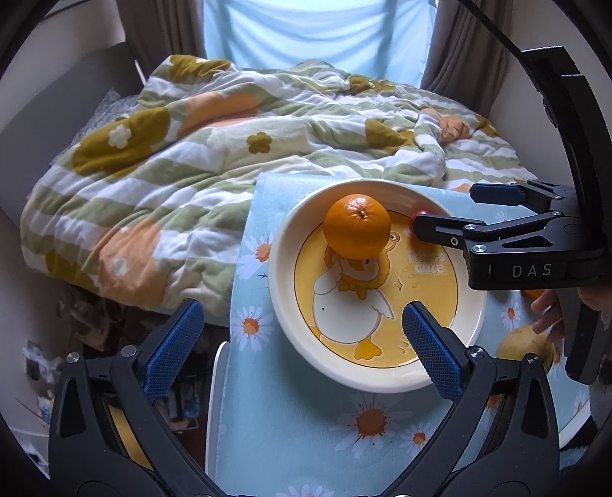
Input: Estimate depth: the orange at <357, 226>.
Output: 0.182 meters
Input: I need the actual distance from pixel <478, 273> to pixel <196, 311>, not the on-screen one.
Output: 0.134 meters
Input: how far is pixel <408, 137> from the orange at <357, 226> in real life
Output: 0.622 meters
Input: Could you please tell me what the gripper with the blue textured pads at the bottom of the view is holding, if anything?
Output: It is not holding anything; its jaws are open and empty.
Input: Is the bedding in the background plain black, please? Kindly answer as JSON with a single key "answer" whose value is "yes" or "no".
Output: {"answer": "no"}
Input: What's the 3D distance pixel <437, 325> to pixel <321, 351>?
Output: 0.097 meters
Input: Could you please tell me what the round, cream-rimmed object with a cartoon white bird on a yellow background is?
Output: It is a plate.
